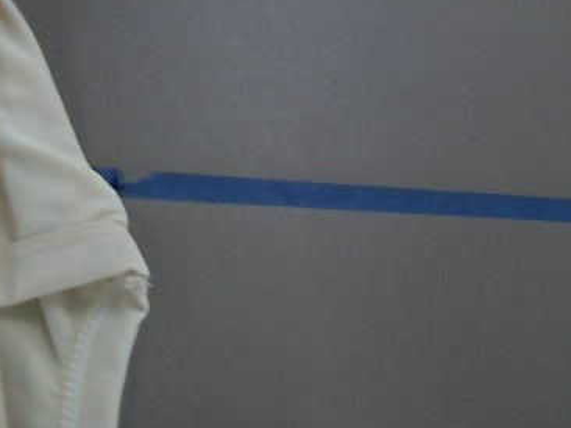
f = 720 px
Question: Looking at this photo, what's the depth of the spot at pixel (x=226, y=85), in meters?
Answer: 0.262m

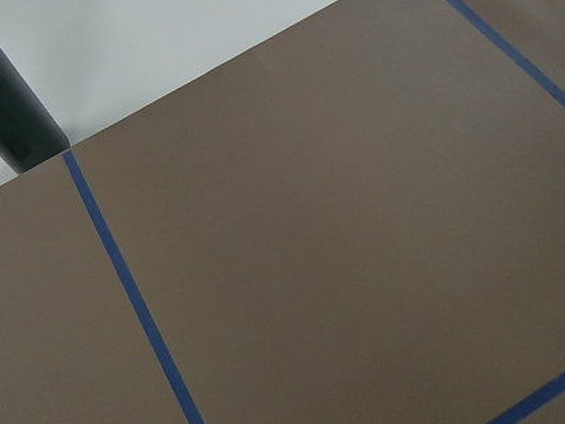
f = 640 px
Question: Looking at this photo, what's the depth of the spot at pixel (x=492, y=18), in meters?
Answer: 0.613m

